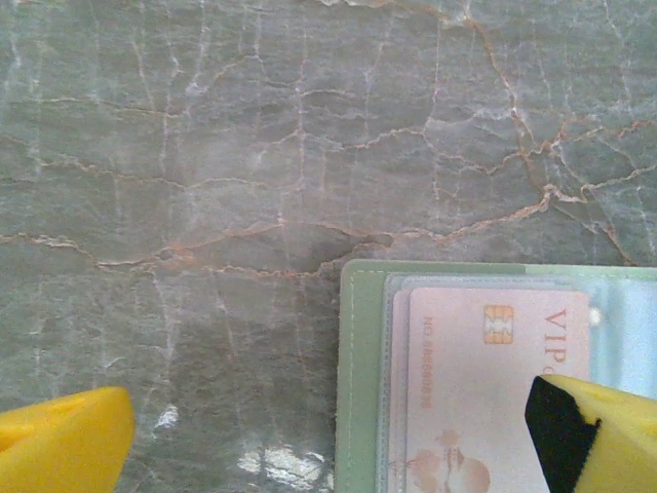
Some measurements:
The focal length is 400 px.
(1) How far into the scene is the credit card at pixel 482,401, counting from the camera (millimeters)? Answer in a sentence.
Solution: The credit card at pixel 482,401 lies at roughly 121 millimeters from the camera.
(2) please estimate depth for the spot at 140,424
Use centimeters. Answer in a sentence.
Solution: Looking through the camera, the spot at 140,424 is about 13.0 centimeters away.
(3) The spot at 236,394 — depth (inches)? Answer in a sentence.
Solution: Along the camera's viewing axis, the spot at 236,394 is 5.1 inches out.
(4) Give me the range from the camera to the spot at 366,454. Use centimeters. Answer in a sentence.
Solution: The depth of the spot at 366,454 is 12.8 centimeters.
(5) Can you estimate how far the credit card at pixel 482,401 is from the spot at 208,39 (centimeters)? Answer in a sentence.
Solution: The distance separating the spot at 208,39 and the credit card at pixel 482,401 is roughly 14.7 centimeters.
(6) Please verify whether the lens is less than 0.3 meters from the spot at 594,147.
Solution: yes
